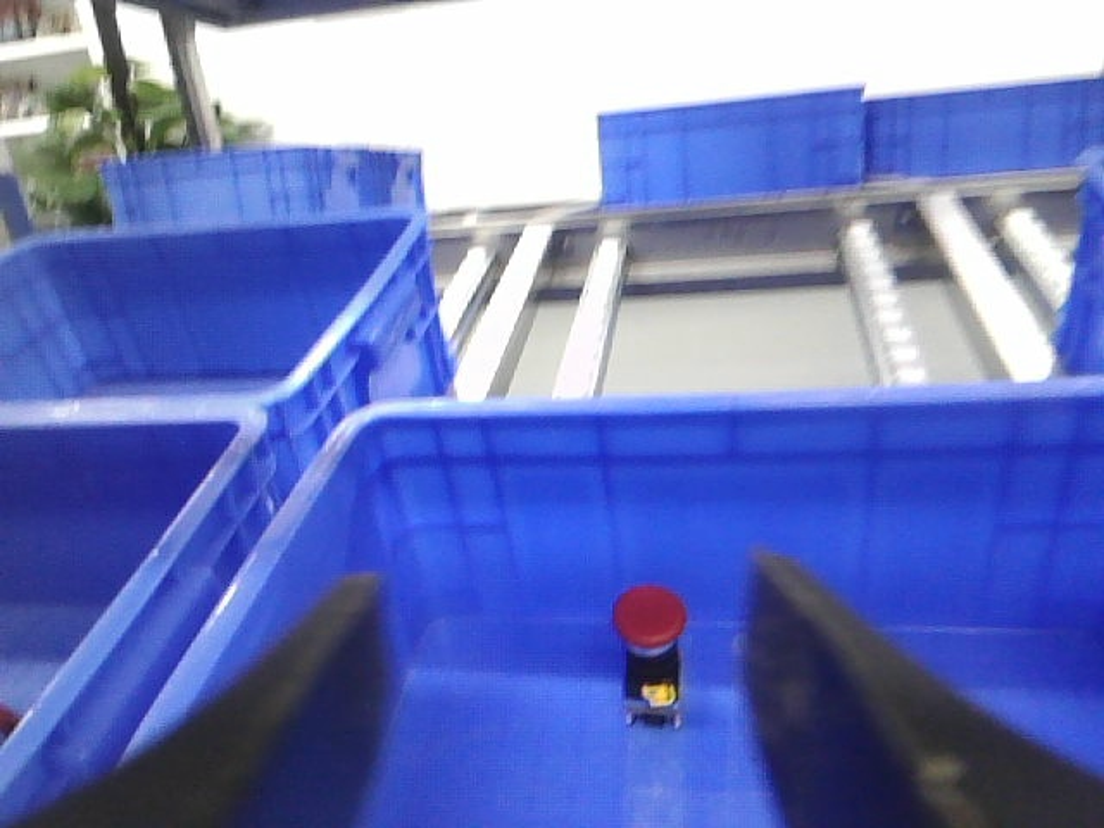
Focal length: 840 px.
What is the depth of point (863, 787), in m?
0.084
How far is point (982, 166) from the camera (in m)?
1.527
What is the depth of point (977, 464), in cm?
42.2
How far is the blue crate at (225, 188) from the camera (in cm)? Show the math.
Actual size: about 61.7 cm
Opposite edges: (108, 191), (420, 179)
Size in the image = sqrt((420 - 108)^2 + (191 - 179)^2) = 312 px
Distance from the camera = focal length * actual size / size in the image = 840 * 61.7 / 312 = 166.1 cm
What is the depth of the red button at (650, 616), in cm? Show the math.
Actual size: about 3.6 cm
Opposite edges: (614, 616), (687, 616)
Size in the image = 687 - 614 = 73 px
Distance from the camera = focal length * actual size / size in the image = 840 * 3.6 / 73 = 41.4 cm
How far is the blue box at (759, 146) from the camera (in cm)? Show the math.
Actual size: about 39.8 cm
Opposite edges: (602, 163), (863, 135)
Size in the image = sqrt((863 - 602)^2 + (163 - 135)^2) = 262 px
Distance from the camera = focal length * actual size / size in the image = 840 * 39.8 / 262 = 127.6 cm
